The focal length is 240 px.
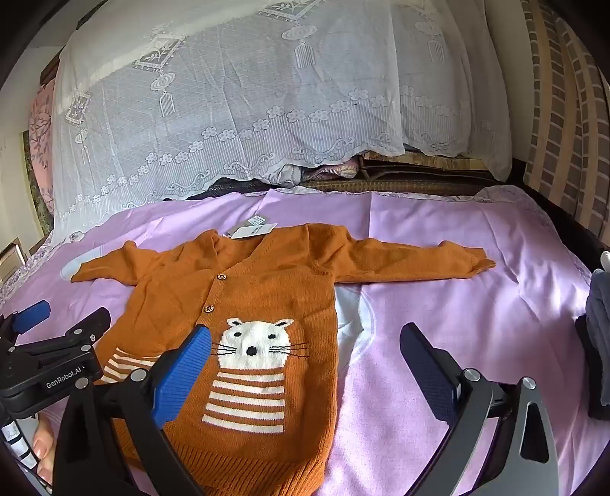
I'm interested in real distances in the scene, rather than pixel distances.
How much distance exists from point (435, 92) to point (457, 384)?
70.4 cm

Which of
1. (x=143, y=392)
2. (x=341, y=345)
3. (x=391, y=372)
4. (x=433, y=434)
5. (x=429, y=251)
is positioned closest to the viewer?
(x=143, y=392)

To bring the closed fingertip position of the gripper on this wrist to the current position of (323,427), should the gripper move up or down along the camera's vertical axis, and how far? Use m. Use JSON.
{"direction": "down", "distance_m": 0.077}

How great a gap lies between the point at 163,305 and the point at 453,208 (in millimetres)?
555

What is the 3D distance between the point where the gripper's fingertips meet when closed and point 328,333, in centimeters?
10.1

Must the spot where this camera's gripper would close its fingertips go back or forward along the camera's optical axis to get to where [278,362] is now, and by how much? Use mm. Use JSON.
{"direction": "forward", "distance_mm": 65}

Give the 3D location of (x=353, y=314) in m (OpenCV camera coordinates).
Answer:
(0.051, 0.061, 0.253)

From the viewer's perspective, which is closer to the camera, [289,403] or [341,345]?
[289,403]

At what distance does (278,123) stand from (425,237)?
486 mm

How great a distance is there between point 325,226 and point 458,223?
0.868ft

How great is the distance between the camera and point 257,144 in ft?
2.010

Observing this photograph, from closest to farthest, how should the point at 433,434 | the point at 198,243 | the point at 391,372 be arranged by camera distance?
the point at 433,434 < the point at 391,372 < the point at 198,243

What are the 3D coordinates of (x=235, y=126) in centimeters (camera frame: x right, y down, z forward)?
(-21.3, -39.2, 58.9)

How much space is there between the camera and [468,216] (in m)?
0.391

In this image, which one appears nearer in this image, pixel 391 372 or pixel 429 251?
pixel 391 372

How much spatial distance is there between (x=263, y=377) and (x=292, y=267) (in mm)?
164

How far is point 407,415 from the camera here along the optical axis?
0.479ft

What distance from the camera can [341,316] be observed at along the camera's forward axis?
25.6 cm

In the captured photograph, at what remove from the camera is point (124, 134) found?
0.547 m

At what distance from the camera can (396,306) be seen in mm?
258

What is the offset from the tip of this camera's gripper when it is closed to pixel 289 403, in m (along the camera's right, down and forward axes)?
(-0.015, 0.078, 0.032)

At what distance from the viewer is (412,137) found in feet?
1.716

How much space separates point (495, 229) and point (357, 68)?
509 millimetres

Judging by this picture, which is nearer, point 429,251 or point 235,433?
point 235,433

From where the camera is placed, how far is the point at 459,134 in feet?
1.662

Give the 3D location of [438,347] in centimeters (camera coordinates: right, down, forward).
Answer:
(13.3, 8.9, 19.8)

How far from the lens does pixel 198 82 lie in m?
0.505
